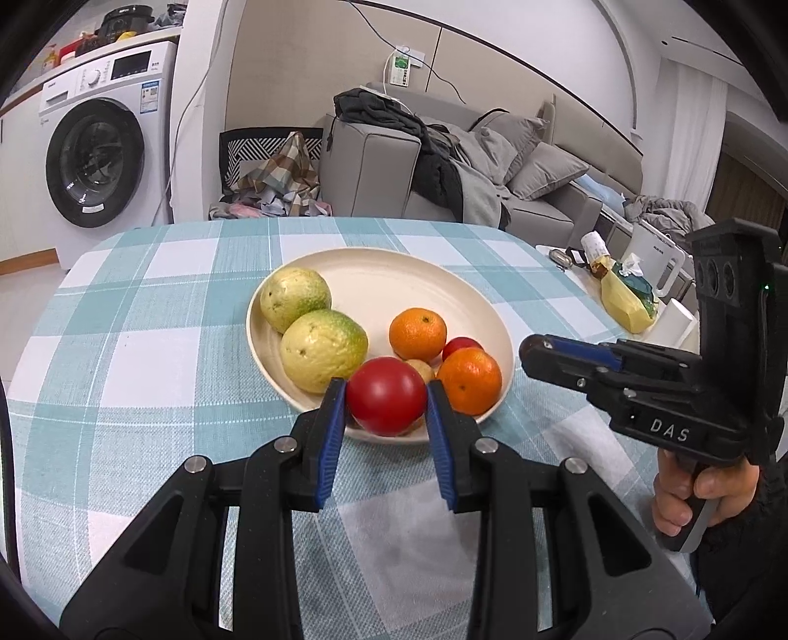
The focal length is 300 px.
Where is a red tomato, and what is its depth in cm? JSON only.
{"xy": [387, 392], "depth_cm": 10.6}
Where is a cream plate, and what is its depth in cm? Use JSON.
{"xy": [373, 285], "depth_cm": 27.6}
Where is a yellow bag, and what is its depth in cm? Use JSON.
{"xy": [619, 301], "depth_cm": 50.7}
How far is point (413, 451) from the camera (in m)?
0.166
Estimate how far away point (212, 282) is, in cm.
24.5
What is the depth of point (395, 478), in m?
0.150
